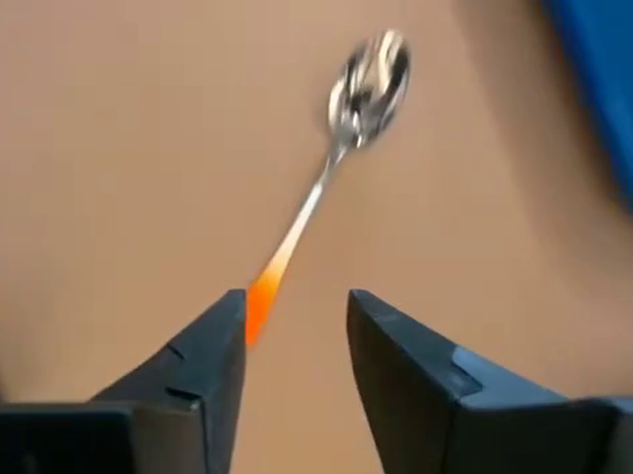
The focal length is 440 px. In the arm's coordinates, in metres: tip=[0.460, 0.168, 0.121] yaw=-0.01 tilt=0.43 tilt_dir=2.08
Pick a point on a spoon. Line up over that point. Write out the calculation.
Spoon: at (367, 93)
Where the gripper would land: (337, 279)
Offset right in the picture ≈ 0.016 m
Offset up in the picture ≈ 0.097 m
Picture right, in the arm's axes = (cos(yaw), sin(yaw)) = (cos(-0.01), sin(-0.01)) = (1.000, -0.010)
Picture up, in the arm's axes = (-sin(yaw), cos(yaw)) = (0.010, 1.000)
Move = offset right × picture right + offset up × picture up = 0.016 × (1.000, -0.010) + 0.097 × (0.010, 1.000) = (0.017, 0.097) m
New position = tip + move = (0.460, 0.168) + (0.017, 0.097) = (0.477, 0.265) m
Distance to move = √(0.017² + 0.097²) = 0.098 m
Lined up already (within 0.02 m)? 0.098 ≥ 0.02, so no
